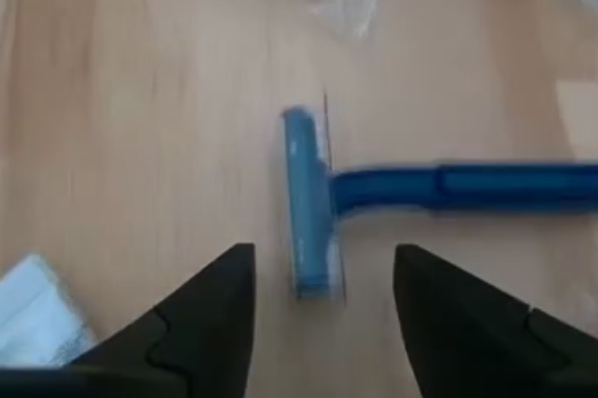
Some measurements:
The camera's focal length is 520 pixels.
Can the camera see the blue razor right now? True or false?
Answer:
true
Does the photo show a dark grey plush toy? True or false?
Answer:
false
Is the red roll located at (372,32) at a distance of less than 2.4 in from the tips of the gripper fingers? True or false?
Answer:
not in frame
